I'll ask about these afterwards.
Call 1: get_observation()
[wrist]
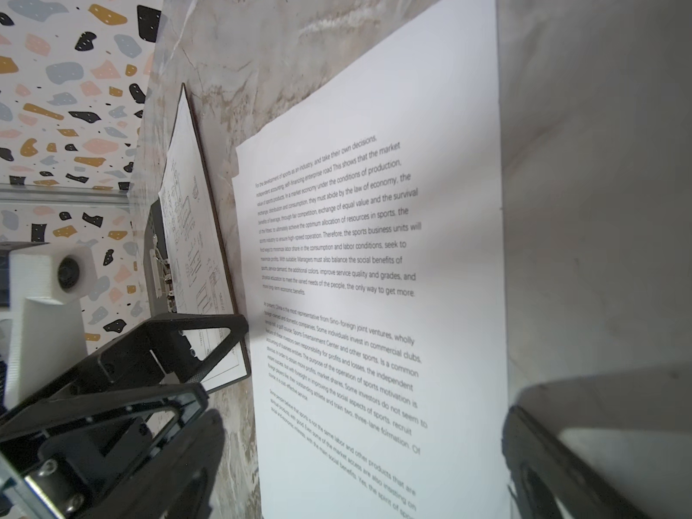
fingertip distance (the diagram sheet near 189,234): 13.6in
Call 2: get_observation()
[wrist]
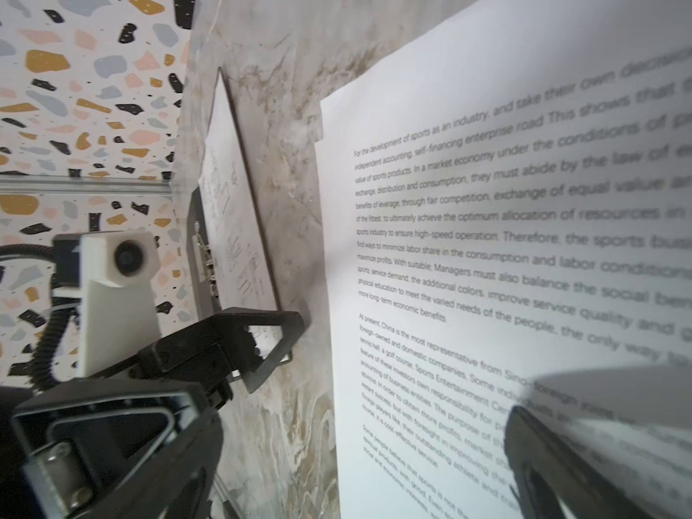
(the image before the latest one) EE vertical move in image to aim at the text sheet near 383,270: up
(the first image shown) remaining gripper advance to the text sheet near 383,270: 2.1in
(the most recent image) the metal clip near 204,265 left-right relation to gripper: left
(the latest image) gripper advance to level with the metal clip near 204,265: 13.2in
